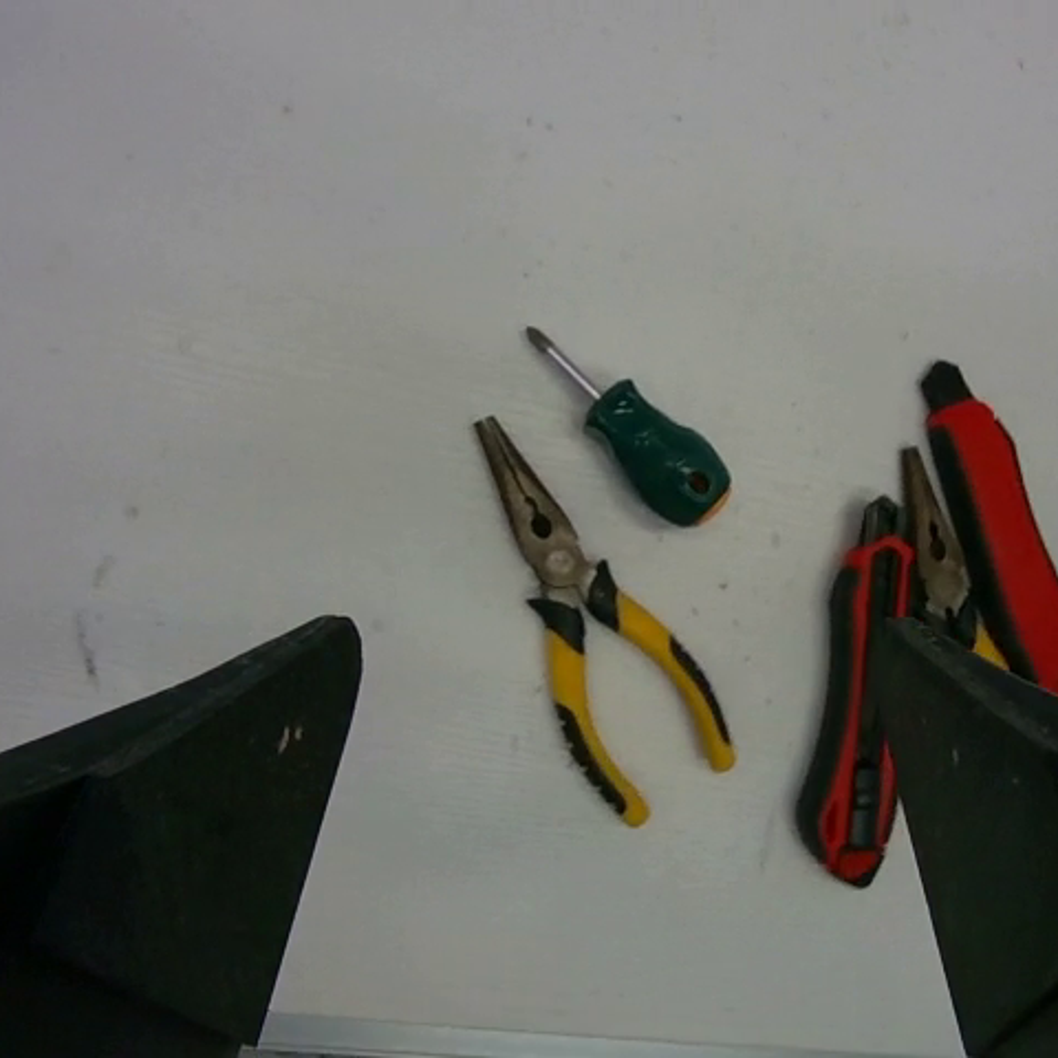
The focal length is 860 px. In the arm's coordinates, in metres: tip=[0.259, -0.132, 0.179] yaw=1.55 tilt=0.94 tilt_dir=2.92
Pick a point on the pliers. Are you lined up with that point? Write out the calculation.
Pliers: pixel (545, 538)
Spot straight below the gripper: (512, 597)
Gap right in the image ≈ 0.012 m
Gap up in the image ≈ 0.022 m
Image right, in the arm's axes = (cos(yaw), sin(yaw)) = (cos(1.55), sin(1.55)) = (0.021, 1.000)
Image up, in the arm's axes = (-sin(yaw), cos(yaw)) = (-1.000, 0.021)
Move = gap right × image right + gap up × image up = 0.012 × (0.021, 1.000) + 0.022 × (-1.000, 0.021) = (-0.022, 0.012) m
Target = tip + move = (0.259, -0.132) + (-0.022, 0.012) = (0.237, -0.120) m
Length of the move = √((-0.022)² + 0.012²) = 0.025 m
Lined up (within 0.02 m)? 0.025 ≥ 0.02, so no
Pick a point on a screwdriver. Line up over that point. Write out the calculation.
Screwdriver: pixel (673, 468)
Spot straight below the gripper: (512, 597)
Gap right in the image ≈ 0.055 m
Gap up in the image ≈ 0.047 m
Image right, in the arm's axes = (cos(yaw), sin(yaw)) = (cos(1.55), sin(1.55)) = (0.021, 1.000)
Image up, in the arm's axes = (-sin(yaw), cos(yaw)) = (-1.000, 0.021)
Move = gap right × image right + gap up × image up = 0.055 × (0.021, 1.000) + 0.047 × (-1.000, 0.021) = (-0.046, 0.056) m
Target = tip + move = (0.259, -0.132) + (-0.046, 0.056) = (0.213, -0.076) m
Length of the move = √((-0.046)² + 0.056²) = 0.072 m
Already lined up (within 0.02 m)? 0.072 ≥ 0.02, so no
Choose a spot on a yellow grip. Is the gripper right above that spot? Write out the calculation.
Yellow grip: pixel (613, 607)
Spot straight below the gripper: (512, 597)
Gap right in the image ≈ 0.036 m
Gap up in the image ≈ -0.003 m
Image right, in the arm's axes = (cos(yaw), sin(yaw)) = (cos(1.55), sin(1.55)) = (0.021, 1.000)
Image up, in the arm's axes = (-sin(yaw), cos(yaw)) = (-1.000, 0.021)
Move = gap right × image right + gap up × image up = 0.036 × (0.021, 1.000) + (-0.003) × (-1.000, 0.021) = (0.004, 0.036) m
Target = tip + move = (0.259, -0.132) + (0.004, 0.036) = (0.263, -0.096) m
Length of the move = √(0.004² + 0.036²) = 0.036 m
Lined up (within 0.02 m)? 0.036 ≥ 0.02, so no
